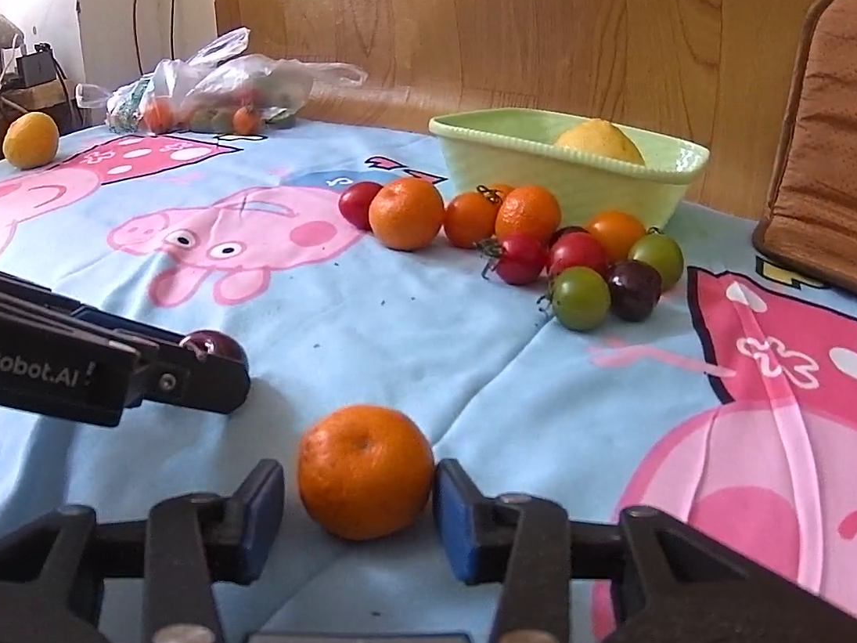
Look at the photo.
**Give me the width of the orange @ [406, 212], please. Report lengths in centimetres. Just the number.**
4.0

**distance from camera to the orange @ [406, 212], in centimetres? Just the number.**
29.4

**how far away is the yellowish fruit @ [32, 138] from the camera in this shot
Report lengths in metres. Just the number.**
0.525

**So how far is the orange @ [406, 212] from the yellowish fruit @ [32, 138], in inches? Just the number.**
18.0

